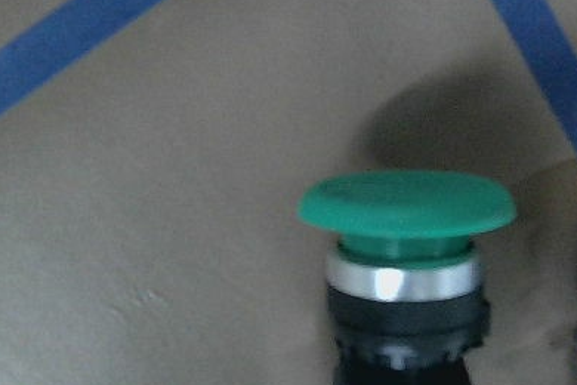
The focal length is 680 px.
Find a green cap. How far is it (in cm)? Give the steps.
Position in the image: (412, 218)
Edge pixels: (302, 219), (511, 219)
Apparent span = 511 − 302 = 209 px
True span ≈ 3.8 cm
Distance = focal length × true span ÷ apparent span = 680 × 3.8 ÷ 209 = 12.4 cm
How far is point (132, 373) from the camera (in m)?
0.154
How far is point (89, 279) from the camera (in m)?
0.149
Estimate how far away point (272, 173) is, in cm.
14.7
